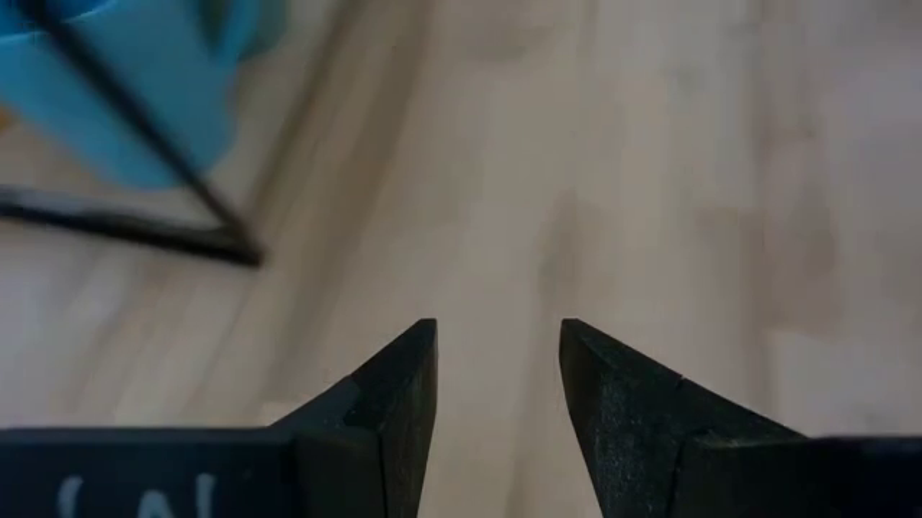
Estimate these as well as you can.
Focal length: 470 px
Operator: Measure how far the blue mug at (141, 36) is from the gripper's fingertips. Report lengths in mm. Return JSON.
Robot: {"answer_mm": 178}
